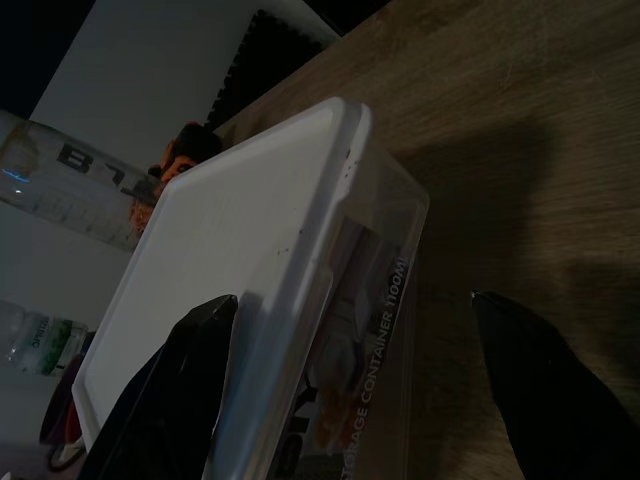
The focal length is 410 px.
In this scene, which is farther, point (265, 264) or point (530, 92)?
point (530, 92)

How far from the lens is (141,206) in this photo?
1.409ft

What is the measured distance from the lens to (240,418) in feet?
0.326

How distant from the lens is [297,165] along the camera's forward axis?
0.144 metres

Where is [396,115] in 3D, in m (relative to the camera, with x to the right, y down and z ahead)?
(0.053, -0.085, 0.287)

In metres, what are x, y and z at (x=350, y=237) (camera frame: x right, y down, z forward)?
(0.009, 0.001, 0.122)

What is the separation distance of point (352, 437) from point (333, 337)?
3.3 cm

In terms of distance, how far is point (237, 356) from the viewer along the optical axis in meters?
0.109

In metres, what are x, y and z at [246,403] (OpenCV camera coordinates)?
(-0.019, 0.042, 0.101)

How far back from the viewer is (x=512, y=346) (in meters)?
0.088

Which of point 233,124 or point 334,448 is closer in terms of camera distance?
point 334,448

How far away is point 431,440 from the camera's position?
0.489 feet

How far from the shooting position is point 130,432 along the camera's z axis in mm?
66

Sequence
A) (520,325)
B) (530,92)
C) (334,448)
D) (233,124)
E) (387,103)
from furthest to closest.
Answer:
(233,124), (387,103), (530,92), (334,448), (520,325)

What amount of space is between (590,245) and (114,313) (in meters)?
0.251

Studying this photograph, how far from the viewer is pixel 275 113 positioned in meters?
0.515

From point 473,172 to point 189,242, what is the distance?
0.480 feet

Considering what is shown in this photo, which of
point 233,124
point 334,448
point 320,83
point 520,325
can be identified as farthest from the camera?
point 233,124

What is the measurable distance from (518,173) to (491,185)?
0.013 m

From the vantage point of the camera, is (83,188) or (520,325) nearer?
(520,325)

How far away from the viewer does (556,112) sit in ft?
0.571

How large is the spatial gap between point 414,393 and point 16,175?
0.369 metres

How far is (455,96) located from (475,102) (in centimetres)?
2.1
